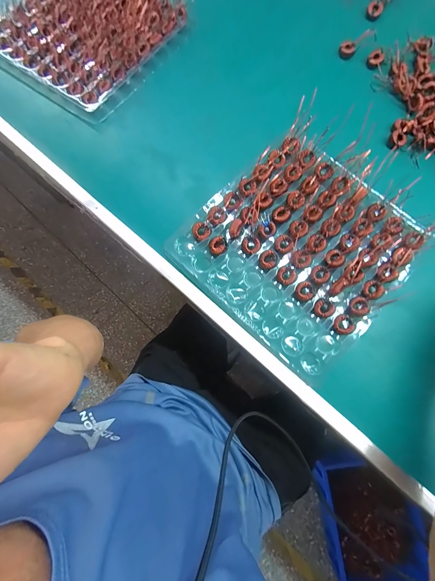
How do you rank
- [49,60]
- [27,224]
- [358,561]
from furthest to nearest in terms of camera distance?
[27,224] → [358,561] → [49,60]

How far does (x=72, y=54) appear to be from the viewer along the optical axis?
44.6 cm

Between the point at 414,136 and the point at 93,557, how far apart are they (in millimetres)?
631

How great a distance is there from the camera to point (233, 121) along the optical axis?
56.0 centimetres

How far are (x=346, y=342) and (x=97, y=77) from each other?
58.0 cm

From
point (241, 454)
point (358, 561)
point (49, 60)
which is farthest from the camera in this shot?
point (358, 561)

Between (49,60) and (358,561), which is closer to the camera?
(49,60)

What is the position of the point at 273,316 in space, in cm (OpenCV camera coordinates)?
(8.1, 4.0, 33.1)

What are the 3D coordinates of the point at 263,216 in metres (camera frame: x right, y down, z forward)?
(0.069, -0.105, 0.355)

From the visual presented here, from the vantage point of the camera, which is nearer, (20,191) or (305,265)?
(305,265)

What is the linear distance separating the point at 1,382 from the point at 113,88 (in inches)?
19.88

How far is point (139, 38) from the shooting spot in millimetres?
452

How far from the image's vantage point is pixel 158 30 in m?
0.464

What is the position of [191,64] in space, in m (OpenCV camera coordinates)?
(-0.046, -0.424, 0.484)

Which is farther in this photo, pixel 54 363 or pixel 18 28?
pixel 18 28

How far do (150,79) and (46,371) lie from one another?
1.732 ft

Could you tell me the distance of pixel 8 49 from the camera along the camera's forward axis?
45.2 cm

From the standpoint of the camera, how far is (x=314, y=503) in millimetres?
881

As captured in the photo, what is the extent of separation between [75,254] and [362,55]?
120.3 cm

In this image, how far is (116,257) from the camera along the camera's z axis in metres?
1.161

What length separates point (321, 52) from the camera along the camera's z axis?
0.522 m

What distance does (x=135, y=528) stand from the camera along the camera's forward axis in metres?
0.170

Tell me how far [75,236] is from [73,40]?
860 mm
